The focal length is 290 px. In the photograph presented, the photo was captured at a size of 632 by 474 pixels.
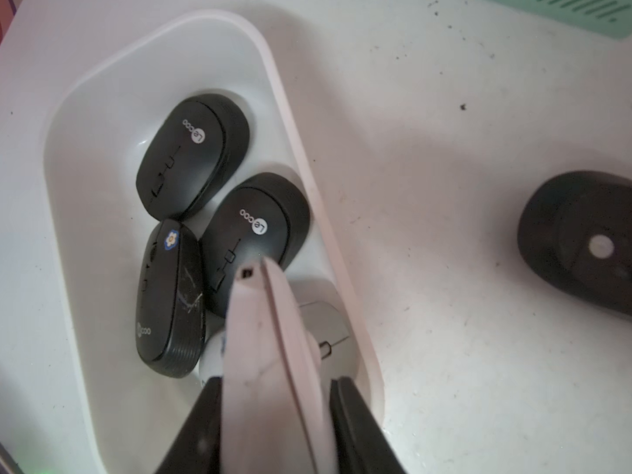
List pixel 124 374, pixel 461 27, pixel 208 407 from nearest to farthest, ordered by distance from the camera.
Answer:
1. pixel 208 407
2. pixel 124 374
3. pixel 461 27

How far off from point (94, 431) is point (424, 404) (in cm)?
19.3

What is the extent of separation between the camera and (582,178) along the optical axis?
0.16 m

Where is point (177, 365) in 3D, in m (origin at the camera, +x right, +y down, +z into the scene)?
(-0.086, 0.074, 0.175)

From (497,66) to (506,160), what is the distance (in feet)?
0.19

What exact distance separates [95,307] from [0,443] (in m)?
0.20

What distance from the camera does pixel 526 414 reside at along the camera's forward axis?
187 mm

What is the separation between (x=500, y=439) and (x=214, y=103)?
266 millimetres

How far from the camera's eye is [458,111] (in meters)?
0.20

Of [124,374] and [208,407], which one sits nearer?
[208,407]

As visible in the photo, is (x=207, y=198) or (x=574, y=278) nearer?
(x=574, y=278)

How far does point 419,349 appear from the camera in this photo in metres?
0.20

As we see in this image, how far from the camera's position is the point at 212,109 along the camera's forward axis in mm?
195

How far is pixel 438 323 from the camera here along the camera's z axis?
19.5cm

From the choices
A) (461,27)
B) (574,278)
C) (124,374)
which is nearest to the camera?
(574,278)

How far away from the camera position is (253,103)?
22.0 cm

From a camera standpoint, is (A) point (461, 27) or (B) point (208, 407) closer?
(B) point (208, 407)

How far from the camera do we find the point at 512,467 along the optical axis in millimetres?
186

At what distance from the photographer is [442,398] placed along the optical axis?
0.633 feet

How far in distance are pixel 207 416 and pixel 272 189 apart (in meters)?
0.13

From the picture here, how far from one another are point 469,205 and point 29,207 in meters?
0.37

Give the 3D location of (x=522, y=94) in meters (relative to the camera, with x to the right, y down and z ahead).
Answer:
(0.127, -0.084, 0.196)

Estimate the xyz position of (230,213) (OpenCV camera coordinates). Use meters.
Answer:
(-0.057, -0.014, 0.188)
